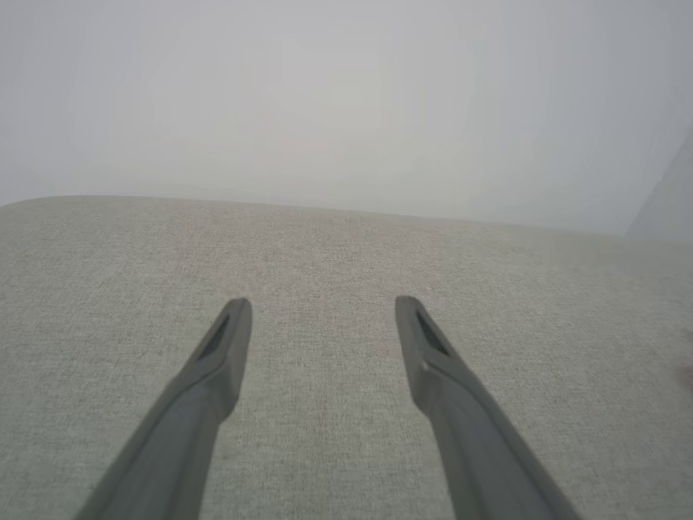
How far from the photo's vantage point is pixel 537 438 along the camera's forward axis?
204 mm

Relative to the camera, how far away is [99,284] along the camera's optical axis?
0.263 meters

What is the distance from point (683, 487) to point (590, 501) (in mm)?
63

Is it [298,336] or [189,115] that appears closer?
[298,336]

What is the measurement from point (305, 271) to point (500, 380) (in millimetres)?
166

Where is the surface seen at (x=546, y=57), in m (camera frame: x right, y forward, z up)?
(0.295, 0.548, 0.300)

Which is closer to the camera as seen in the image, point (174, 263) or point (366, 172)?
point (174, 263)

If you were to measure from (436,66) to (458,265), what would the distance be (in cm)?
34.9

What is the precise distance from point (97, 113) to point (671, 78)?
89.5cm

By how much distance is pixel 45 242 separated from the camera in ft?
1.014

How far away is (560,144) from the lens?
0.629 meters

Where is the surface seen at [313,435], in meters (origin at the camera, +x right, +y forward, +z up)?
(-0.017, 0.187, -0.093)

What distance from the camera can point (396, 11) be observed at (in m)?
0.494

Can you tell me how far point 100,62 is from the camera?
483 mm

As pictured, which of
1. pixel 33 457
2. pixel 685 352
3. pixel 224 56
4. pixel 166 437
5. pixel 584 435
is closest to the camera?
pixel 166 437

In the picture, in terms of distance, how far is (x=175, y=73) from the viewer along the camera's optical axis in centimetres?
50.3

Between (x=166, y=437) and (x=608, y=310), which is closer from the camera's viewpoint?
(x=166, y=437)

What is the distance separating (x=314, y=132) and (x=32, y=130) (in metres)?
0.426

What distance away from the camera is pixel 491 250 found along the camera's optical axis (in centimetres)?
38.7

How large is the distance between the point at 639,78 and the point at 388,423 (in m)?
0.695

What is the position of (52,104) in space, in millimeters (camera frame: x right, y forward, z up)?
(-428, 501, 228)

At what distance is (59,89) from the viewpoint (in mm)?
493

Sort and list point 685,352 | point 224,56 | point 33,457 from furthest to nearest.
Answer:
point 224,56
point 685,352
point 33,457
